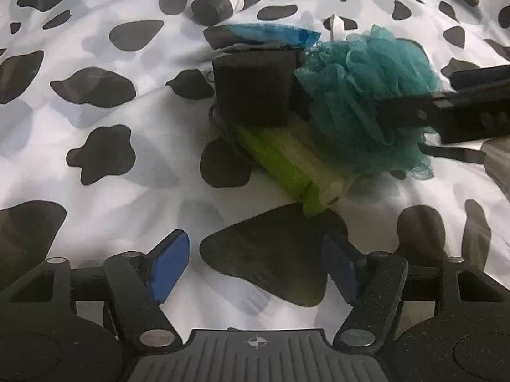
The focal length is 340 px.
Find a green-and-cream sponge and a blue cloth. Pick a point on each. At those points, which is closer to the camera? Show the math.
Green-and-cream sponge: at (291, 166), depth ≈ 25.0 cm
Blue cloth: at (269, 34), depth ≈ 28.2 cm
Compare the depths: 25.0 < 28.2
Closer: green-and-cream sponge
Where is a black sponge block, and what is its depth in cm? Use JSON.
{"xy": [254, 89], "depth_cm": 24.0}
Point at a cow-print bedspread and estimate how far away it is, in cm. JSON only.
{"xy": [31, 111], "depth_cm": 25.6}
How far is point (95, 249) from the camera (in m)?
0.21
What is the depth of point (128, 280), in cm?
8.3
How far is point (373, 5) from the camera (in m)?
0.44
